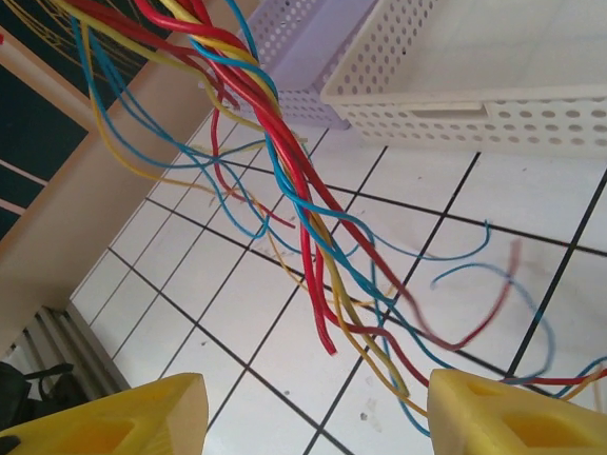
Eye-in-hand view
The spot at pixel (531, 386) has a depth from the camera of 25.0 cm.
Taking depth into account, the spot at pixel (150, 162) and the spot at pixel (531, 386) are 67.5 cm apart.
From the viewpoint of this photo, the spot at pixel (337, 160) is 46.9 cm away.
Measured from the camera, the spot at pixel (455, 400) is 7.5 cm away.
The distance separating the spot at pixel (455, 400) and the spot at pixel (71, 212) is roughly 75.0 cm.
